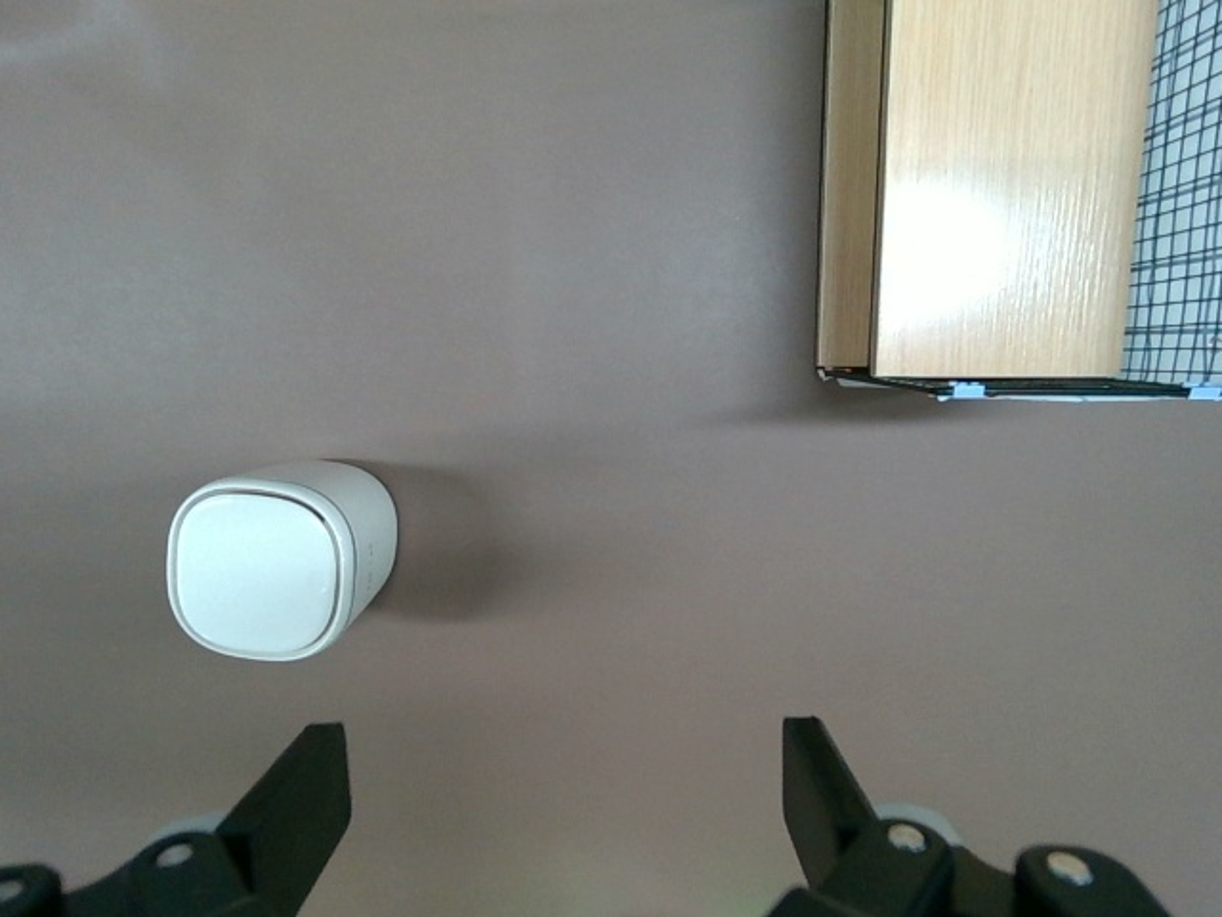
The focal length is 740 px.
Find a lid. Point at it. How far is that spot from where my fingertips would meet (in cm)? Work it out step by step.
Where the fingertips would meet: pixel (573, 713), depth: about 15.5 cm
Lid: pixel (256, 562), depth: about 50.8 cm
Ahead = object depth - fingertip depth = 50.8 - 15.5 = 35.3 cm
Right of the fingertips: about -24.2 cm
Down from the fingertips: about 1.8 cm
Straight-line distance = sqrt(ahead^2 + right^2 + down^2) = sqrt(35.3^2 + (-24.2)^2 + 1.8^2) = 42.8 cm
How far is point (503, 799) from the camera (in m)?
0.682
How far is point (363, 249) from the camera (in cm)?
60.9
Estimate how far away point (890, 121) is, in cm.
43.6
